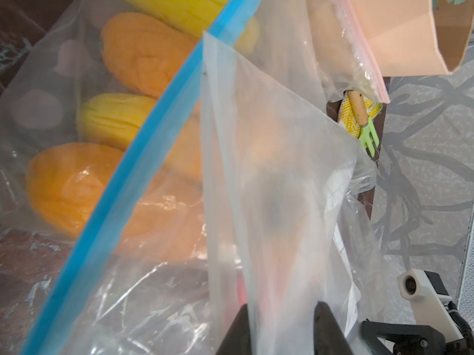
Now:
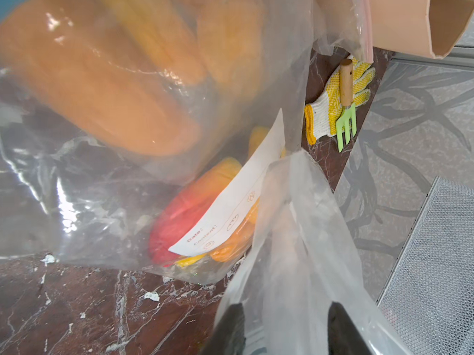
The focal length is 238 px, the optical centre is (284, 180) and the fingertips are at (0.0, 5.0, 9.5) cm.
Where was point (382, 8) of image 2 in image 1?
[386, 52]
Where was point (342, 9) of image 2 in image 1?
[345, 63]
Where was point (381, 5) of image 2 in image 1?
[384, 50]
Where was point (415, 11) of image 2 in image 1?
[422, 48]
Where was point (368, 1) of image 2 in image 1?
[370, 50]
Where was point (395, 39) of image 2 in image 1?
[404, 70]
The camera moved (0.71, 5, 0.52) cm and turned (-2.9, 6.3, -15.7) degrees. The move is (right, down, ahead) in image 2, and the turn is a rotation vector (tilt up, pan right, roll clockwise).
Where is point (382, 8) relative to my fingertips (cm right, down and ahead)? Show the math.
Same point in image 1: (386, 52)
Lens distortion: small
With the camera's turn undone = (386, 52) rotated by (2.9, -6.3, 15.7) degrees = (390, 71)
Parallax in y = 71 - 8 = 63 px
Pixels from centre = 71 - 180 = -109 px
Depth = (focal length * move down - pixels from centre * move ahead) / parallax = (238 * 5 - (-109) * 0.52) / 63 = (1190 - (-56.68)) / 63 = 1246.68 / 63 = 19.8 cm
Right of the camera: about 8.1 cm
Down from the camera: about -13.5 cm
Offset = (right, down, depth) - fingertips = (8.1, -13.5, 19.8) - (0.0, 5.0, 9.5) = (8.1, -18.5, 10.3) cm
Would the fingertips close on that exact spot? no
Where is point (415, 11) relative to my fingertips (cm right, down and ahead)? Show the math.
Same point in image 1: (422, 48)
Lens distortion: small
With the camera's turn undone = (422, 48) rotated by (2.9, -6.3, 15.7) degrees = (422, 79)
Parallax in y = 79 - 11 = 68 px
Pixels from centre = 79 - 180 = -101 px
Depth = (focal length * move down - pixels from centre * move ahead) / parallax = (238 * 5 - (-101) * 0.52) / 68 = (1190 - (-52.52)) / 68 = 1242.52 / 68 = 18.3 cm
Right of the camera: about 10.1 cm
Down from the camera: about -12.3 cm
Offset = (right, down, depth) - fingertips = (10.1, -12.3, 18.3) - (0.0, 5.0, 9.5) = (10.1, -17.3, 8.8) cm
Would the fingertips close on that exact spot? no
